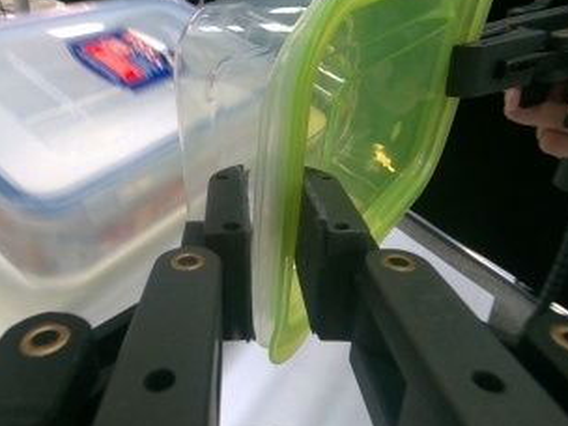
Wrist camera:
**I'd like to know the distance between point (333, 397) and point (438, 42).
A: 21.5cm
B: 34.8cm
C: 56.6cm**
B

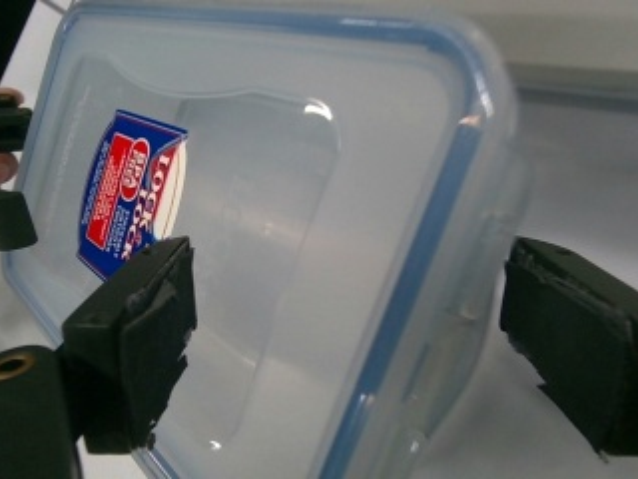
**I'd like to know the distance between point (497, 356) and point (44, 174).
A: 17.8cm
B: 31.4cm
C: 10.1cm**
A

